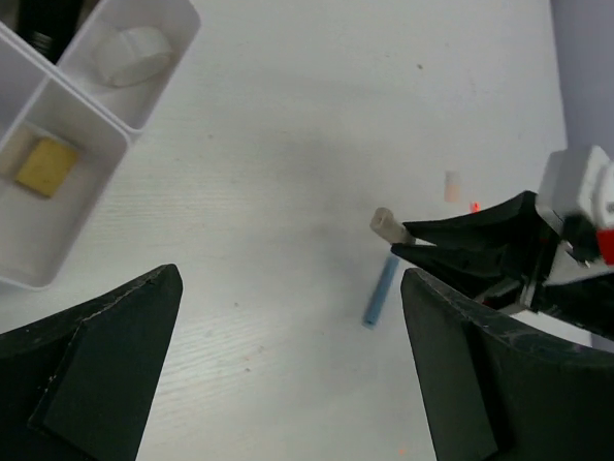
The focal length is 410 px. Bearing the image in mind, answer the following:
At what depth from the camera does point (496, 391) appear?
0.252ft

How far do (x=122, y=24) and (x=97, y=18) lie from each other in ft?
0.195

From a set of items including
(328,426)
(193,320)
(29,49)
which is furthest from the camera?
(328,426)

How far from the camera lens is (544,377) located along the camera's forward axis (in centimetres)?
6.1

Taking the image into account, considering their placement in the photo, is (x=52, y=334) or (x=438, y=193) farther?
(x=438, y=193)

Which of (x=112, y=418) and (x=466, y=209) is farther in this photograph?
(x=466, y=209)

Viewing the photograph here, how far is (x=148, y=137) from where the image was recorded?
0.984 feet

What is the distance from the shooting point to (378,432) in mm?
414

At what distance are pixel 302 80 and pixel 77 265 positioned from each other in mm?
253

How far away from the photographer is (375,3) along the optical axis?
44.9 centimetres

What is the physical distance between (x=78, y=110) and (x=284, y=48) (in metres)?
0.221

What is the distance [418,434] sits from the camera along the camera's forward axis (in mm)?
447

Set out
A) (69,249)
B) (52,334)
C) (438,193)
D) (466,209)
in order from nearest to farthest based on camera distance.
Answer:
(52,334), (69,249), (438,193), (466,209)

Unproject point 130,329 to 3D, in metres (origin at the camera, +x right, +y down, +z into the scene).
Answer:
(-0.049, 0.027, 0.111)

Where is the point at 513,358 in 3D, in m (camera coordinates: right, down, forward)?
(0.036, 0.022, 0.071)

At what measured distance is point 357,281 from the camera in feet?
1.342

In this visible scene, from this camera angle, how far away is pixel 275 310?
0.353 m

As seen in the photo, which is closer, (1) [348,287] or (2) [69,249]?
(2) [69,249]

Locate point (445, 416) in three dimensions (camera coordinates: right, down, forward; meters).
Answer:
(0.036, 0.048, 0.105)

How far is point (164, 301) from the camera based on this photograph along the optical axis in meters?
0.137

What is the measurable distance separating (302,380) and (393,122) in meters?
0.290

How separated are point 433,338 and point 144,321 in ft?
0.277

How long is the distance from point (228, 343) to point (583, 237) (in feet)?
0.832
